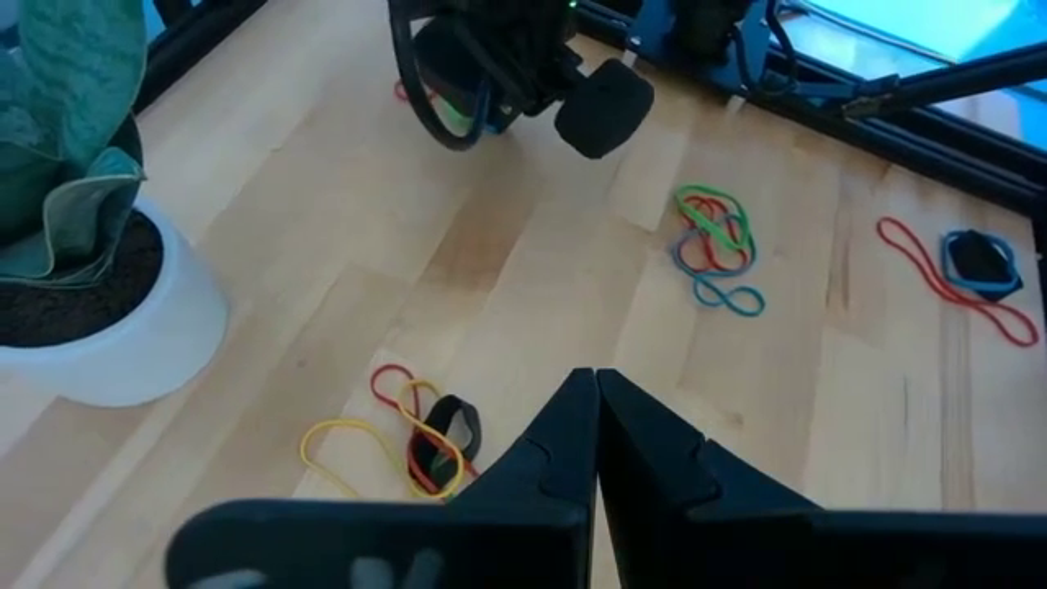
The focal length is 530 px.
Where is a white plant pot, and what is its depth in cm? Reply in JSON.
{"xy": [100, 339], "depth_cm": 23.9}
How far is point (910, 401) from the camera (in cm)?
37.8
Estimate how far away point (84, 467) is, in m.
0.28
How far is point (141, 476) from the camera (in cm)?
27.8
